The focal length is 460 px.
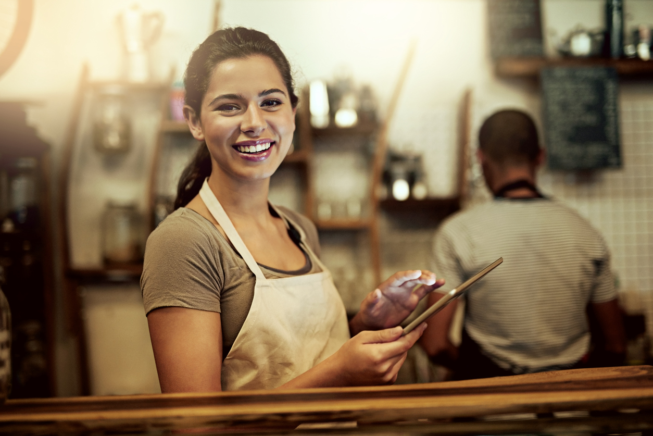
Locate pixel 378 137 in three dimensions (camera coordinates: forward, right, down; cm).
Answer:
(293, 33, -52)

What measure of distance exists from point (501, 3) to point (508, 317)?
224 cm

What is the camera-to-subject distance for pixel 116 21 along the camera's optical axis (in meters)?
2.85

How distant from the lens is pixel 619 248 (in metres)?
3.03

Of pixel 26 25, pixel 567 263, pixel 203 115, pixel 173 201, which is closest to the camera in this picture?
pixel 203 115

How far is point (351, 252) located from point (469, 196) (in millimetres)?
856

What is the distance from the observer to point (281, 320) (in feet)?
3.01

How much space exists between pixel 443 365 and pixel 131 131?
2.31 meters

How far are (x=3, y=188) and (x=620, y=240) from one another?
3734 mm

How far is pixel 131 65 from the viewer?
2783mm

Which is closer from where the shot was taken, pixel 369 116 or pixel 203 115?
pixel 203 115

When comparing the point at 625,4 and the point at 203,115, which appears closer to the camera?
the point at 203,115

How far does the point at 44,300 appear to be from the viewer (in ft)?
8.53

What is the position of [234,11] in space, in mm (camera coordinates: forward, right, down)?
(2760, -558, -1249)

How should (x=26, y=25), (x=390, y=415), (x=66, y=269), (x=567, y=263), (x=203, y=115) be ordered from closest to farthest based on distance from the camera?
1. (x=390, y=415)
2. (x=203, y=115)
3. (x=26, y=25)
4. (x=567, y=263)
5. (x=66, y=269)

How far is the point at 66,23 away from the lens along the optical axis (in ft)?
9.45

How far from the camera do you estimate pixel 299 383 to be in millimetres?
784

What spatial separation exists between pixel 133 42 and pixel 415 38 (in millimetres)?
1762

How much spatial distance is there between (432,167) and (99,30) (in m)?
2.32

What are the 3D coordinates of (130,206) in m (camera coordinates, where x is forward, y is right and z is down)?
(2.76, -1.18, -0.07)

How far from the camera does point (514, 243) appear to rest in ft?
5.24

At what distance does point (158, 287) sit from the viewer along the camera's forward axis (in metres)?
0.78

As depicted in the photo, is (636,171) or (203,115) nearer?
(203,115)
